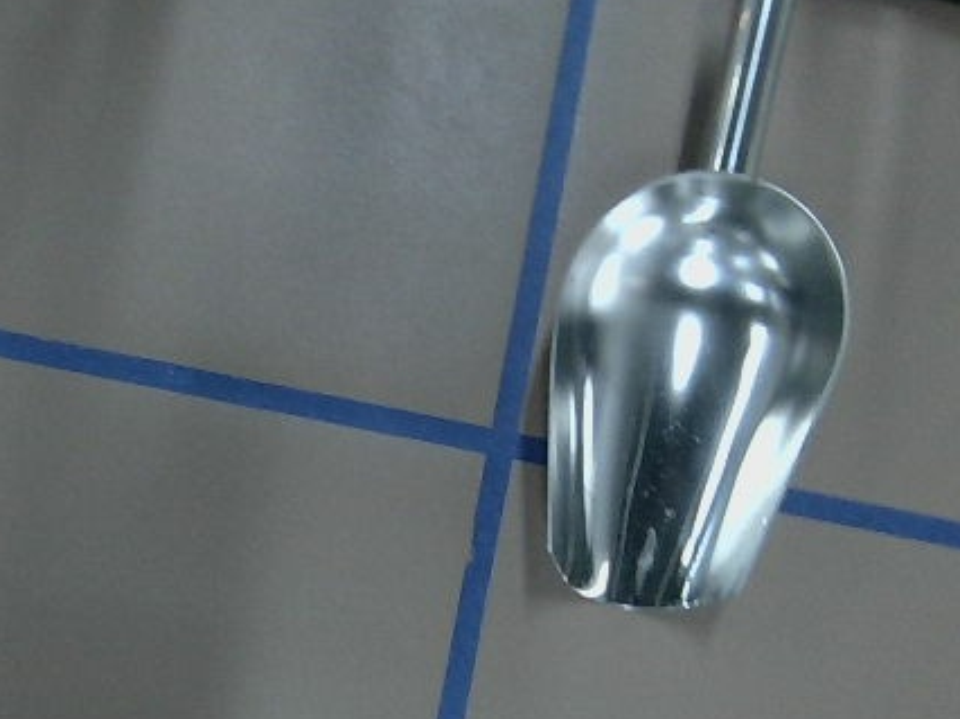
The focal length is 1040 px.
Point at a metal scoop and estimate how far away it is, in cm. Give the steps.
Pixel: (701, 303)
Opposite edges: (573, 265), (844, 316)
Apparent size = √((844 − 573)² + (316 − 265)²) = 276 px
True size ≈ 8.9 cm
Distance = focal length × true size / apparent size = 1040 × 8.9 / 276 = 33.5 cm
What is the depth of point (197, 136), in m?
0.384
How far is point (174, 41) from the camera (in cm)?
38.6
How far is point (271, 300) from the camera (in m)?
0.382
